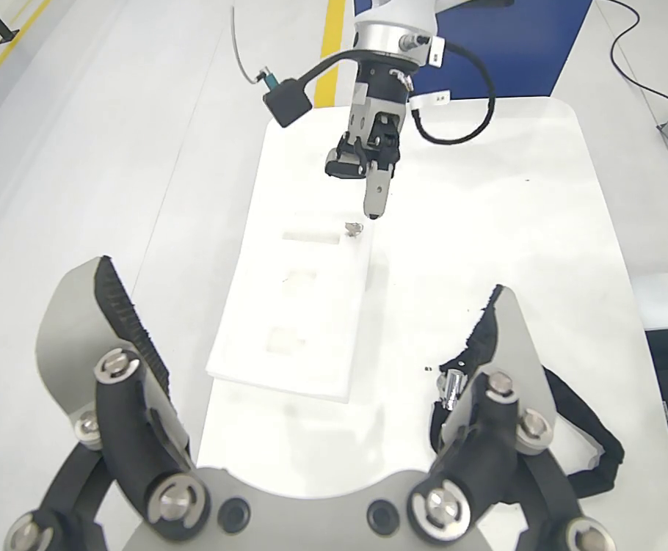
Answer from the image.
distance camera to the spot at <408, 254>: 57 centimeters
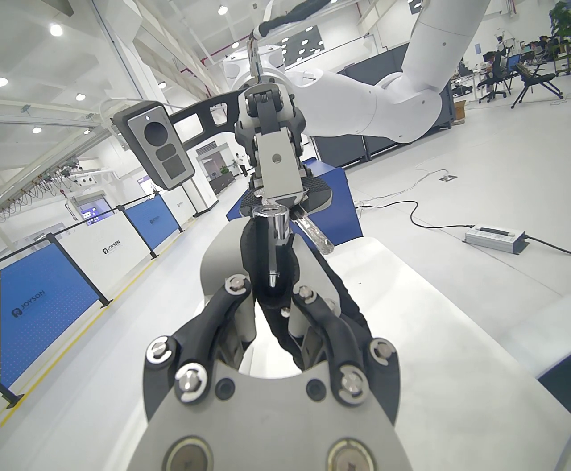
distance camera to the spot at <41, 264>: 241 centimeters
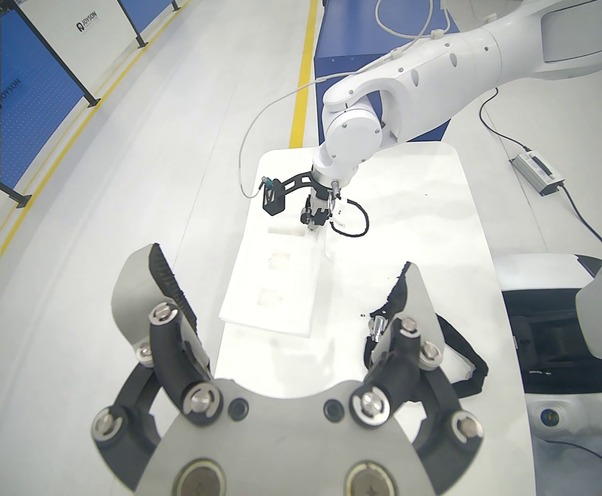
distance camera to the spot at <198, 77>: 232 centimeters
